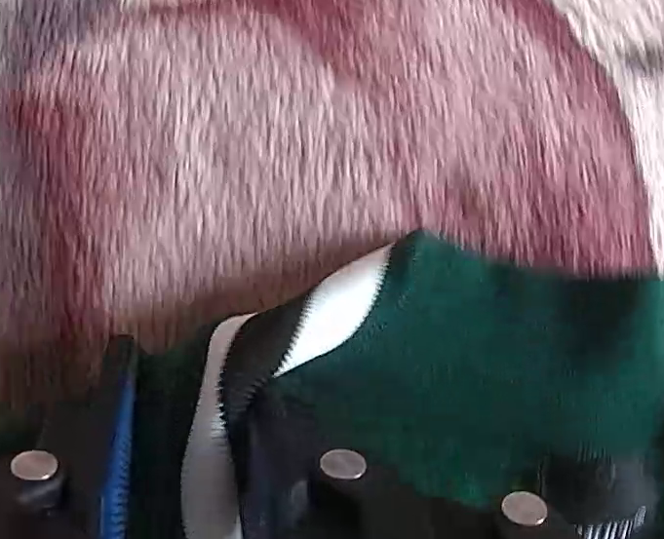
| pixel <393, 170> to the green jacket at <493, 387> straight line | 5.4 centimeters. |
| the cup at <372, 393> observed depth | Cup not found. |
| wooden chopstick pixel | No wooden chopstick visible. |
